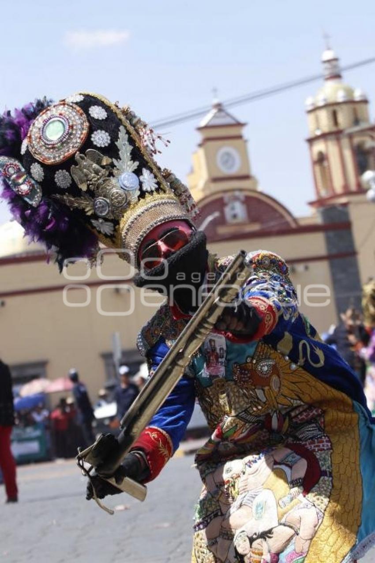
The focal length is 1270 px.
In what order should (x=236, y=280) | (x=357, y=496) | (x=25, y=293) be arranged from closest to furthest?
(x=236, y=280) < (x=357, y=496) < (x=25, y=293)

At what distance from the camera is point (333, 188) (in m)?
50.5

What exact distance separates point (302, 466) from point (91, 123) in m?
1.19

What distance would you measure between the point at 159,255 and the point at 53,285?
3431cm

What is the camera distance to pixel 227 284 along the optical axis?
3.13 meters

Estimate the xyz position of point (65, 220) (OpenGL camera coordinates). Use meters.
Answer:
(-0.38, 0.19, -3.90)

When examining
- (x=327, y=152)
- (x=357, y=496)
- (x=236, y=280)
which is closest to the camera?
(x=236, y=280)

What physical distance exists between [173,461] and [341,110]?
120ft

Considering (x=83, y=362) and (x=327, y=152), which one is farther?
(x=327, y=152)

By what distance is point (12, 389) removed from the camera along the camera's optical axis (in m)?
12.8

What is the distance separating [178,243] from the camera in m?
3.60

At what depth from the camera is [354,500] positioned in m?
3.68

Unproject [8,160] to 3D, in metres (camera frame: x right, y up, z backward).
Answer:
(-0.56, 0.38, -3.96)

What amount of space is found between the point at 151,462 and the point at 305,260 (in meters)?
37.8

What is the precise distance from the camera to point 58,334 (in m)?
37.6

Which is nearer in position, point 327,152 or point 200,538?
point 200,538

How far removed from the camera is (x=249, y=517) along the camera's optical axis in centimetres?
371

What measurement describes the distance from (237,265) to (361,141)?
49.8m

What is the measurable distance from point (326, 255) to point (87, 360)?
9030mm

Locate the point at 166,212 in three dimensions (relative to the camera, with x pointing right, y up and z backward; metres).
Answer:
(-0.06, 0.20, -3.70)

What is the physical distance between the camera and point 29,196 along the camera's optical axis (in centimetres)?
391

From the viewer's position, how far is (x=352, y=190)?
162 feet

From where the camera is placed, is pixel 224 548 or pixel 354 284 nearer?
pixel 224 548
